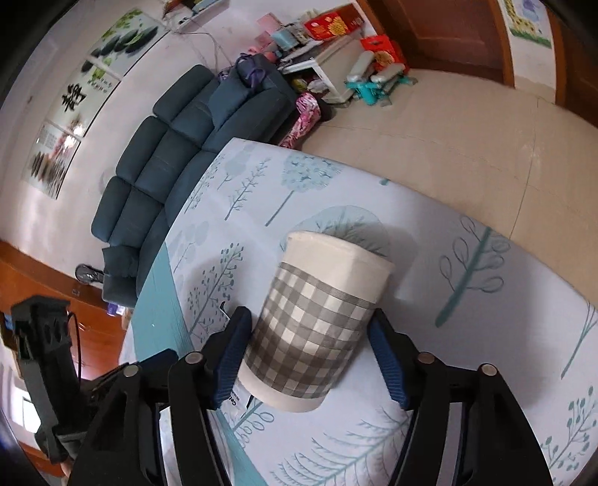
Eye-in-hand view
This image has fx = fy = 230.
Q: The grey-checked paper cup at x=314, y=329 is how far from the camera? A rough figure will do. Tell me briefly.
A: It's 0.10 meters away.
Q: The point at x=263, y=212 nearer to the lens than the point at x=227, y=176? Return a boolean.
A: True
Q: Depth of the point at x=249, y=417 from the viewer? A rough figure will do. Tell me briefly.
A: Maybe 0.15 meters.
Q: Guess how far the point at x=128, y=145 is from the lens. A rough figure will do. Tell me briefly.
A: About 1.31 meters.
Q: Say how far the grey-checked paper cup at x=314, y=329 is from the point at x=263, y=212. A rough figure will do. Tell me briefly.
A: I get 0.15 meters.
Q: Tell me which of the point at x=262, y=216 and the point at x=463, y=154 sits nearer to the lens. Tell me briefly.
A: I'd say the point at x=262, y=216.
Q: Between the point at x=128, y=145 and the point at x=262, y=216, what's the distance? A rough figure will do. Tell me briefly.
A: 1.99 meters or so.
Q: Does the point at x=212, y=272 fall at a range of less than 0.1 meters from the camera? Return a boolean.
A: False
